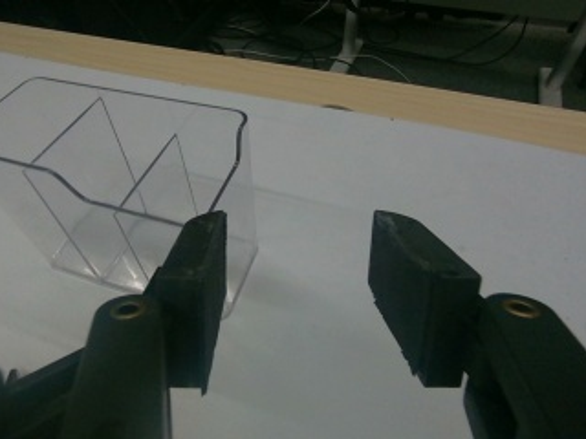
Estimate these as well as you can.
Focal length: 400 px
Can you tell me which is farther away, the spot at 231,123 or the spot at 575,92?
the spot at 575,92

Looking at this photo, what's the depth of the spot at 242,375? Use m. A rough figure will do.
0.21 meters

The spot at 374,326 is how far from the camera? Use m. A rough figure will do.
0.23 meters

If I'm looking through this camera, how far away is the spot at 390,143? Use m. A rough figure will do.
0.33 meters

